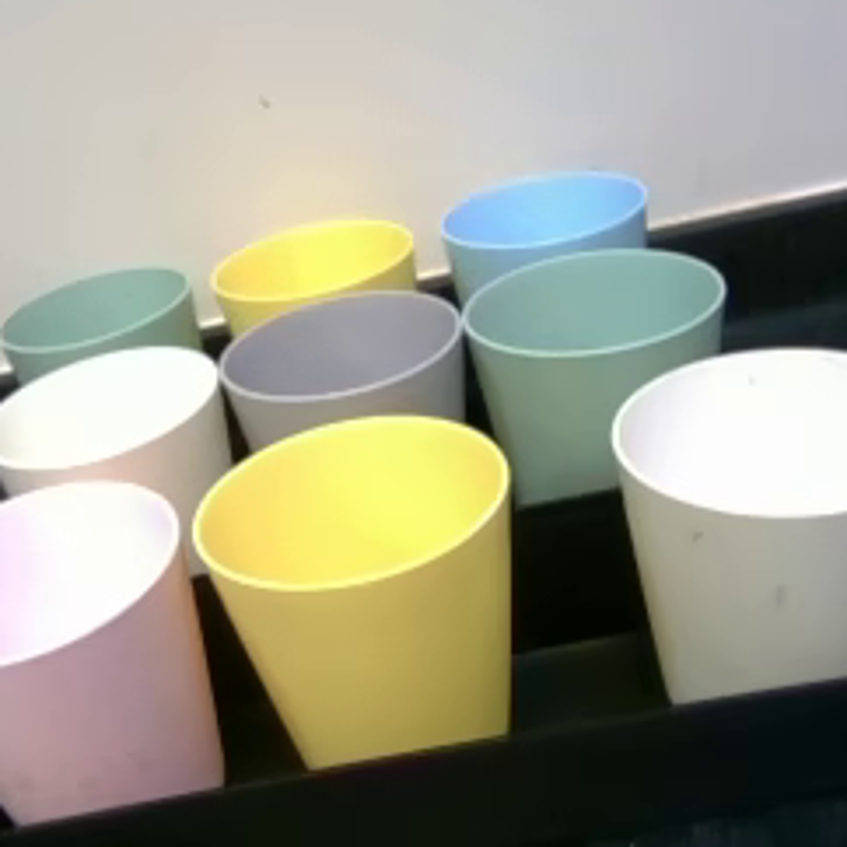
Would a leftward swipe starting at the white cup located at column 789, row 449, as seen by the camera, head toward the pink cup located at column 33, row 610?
Yes
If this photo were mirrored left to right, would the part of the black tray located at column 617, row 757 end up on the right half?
No
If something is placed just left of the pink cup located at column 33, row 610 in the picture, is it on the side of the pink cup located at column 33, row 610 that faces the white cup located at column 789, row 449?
No
